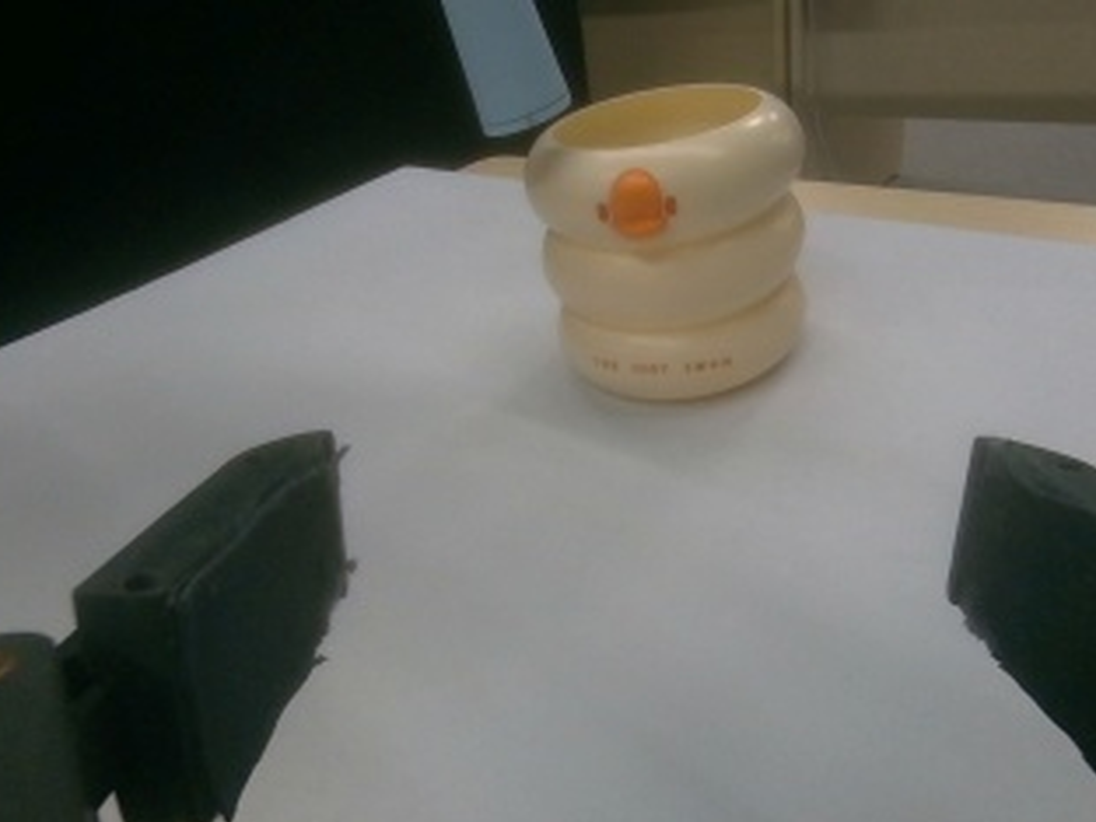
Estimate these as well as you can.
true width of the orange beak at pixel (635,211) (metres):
0.022
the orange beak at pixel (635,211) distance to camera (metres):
0.247
